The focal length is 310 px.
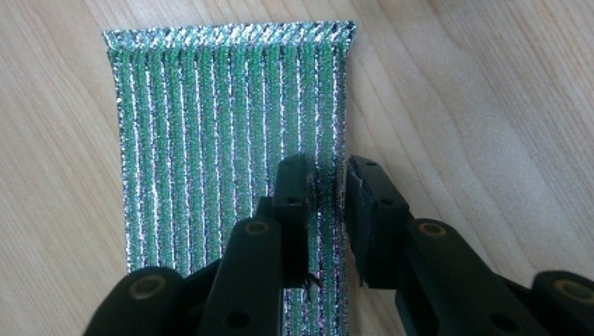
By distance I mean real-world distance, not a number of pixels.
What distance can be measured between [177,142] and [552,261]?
0.147 m

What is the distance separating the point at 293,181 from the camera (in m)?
0.086

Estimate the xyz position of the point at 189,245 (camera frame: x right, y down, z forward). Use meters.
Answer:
(-0.041, 0.030, 0.117)

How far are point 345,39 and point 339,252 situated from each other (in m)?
0.074

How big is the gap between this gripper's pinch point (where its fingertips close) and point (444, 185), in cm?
4.9

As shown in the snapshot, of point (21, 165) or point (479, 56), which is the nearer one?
point (479, 56)

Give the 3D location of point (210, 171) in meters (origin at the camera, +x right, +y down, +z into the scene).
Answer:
(-0.031, 0.001, 0.110)

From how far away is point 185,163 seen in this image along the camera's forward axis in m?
0.111

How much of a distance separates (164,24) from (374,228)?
0.332 ft

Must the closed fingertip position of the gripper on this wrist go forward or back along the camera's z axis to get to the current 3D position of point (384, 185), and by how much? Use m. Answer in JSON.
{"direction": "back", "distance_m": 0.031}

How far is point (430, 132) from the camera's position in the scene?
4.56 inches

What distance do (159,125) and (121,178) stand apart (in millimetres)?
42

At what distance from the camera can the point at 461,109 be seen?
113mm

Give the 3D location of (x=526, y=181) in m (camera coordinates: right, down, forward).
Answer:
(0.086, 0.005, 0.113)

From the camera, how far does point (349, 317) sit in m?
0.116

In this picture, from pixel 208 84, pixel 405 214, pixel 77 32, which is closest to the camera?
pixel 405 214

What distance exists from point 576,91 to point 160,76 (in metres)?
0.147

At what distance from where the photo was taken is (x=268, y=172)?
107mm

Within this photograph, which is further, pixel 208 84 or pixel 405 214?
pixel 208 84

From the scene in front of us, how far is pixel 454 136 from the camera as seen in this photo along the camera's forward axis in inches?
4.52

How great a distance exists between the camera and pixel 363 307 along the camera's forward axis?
11.7cm

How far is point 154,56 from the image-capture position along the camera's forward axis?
0.340ft

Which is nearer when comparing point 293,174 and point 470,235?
point 293,174

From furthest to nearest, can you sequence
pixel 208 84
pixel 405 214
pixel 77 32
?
pixel 77 32, pixel 208 84, pixel 405 214

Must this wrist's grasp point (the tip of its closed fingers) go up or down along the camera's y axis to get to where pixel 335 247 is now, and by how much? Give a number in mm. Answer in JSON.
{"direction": "down", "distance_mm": 21}

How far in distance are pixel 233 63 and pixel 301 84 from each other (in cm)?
2.4

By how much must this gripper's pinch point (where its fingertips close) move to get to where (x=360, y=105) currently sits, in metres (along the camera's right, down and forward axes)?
(0.016, -0.031, 0.006)
